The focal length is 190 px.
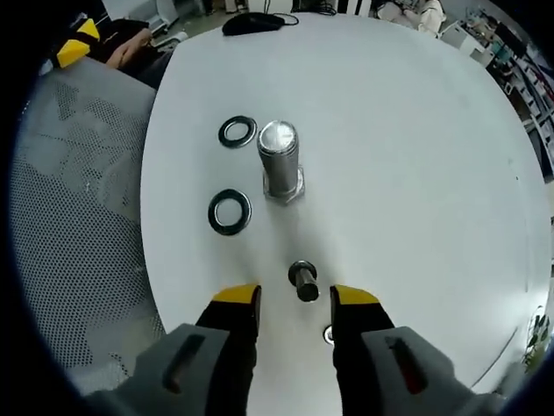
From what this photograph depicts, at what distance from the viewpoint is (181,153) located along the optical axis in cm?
16.0

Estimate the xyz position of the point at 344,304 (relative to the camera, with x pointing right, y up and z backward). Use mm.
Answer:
(34, -49, -80)

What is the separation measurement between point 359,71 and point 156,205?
27.5 centimetres

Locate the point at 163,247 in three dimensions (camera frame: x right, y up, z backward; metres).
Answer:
(-0.102, -0.035, -0.141)

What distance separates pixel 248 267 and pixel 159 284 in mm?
91

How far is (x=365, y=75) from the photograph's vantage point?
0.17 m

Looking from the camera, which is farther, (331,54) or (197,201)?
(331,54)

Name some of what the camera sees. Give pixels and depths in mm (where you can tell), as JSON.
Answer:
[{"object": "large silver bolt", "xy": [280, 161], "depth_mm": 82}, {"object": "white round table", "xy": [416, 155], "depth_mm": 138}, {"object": "small dark upright stud", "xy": [302, 280]}]

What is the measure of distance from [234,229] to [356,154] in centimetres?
11.7

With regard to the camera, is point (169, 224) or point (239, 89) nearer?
point (169, 224)

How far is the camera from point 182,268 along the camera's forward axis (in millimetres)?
135

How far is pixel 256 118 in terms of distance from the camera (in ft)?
0.52

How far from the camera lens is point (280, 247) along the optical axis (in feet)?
0.43

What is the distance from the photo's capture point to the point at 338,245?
0.13 metres

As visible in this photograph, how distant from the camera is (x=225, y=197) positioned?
143 mm

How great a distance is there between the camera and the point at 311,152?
0.481 feet

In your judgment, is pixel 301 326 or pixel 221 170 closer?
pixel 301 326
